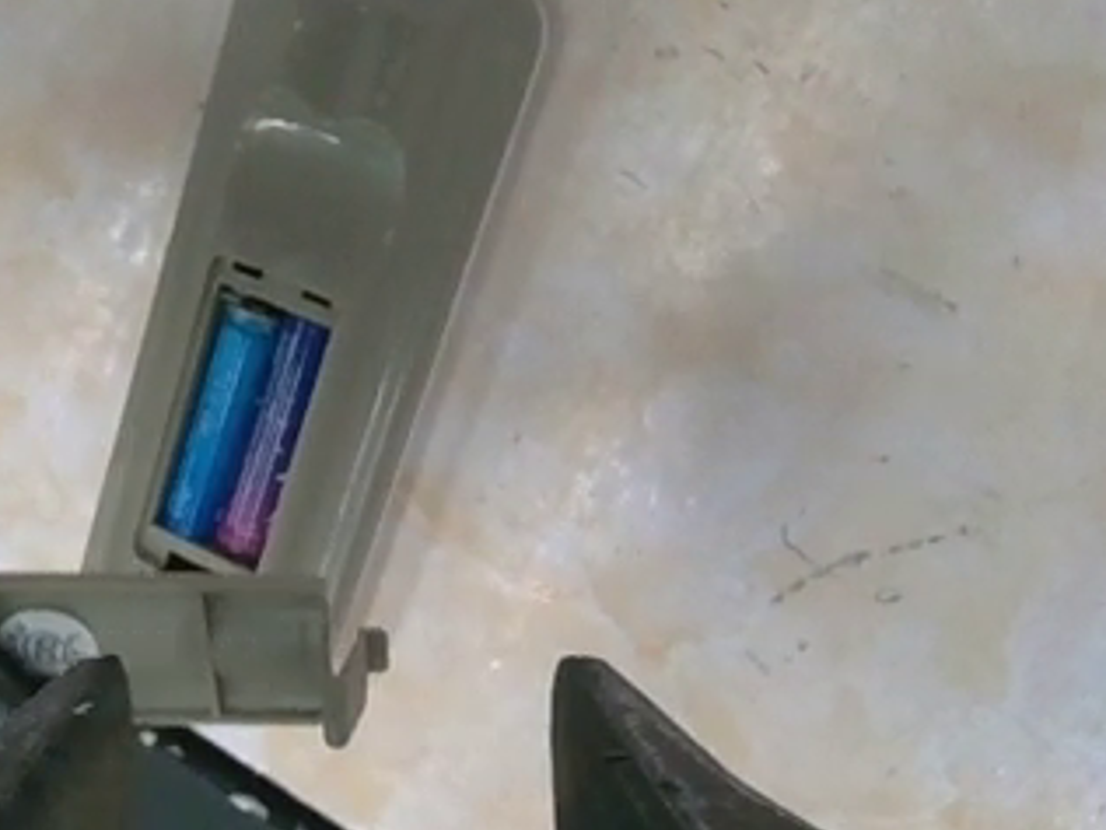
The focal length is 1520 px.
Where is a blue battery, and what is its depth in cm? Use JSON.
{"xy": [232, 386], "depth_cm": 25.3}
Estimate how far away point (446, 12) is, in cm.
22.8
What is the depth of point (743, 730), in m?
0.253
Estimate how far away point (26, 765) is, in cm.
10.9
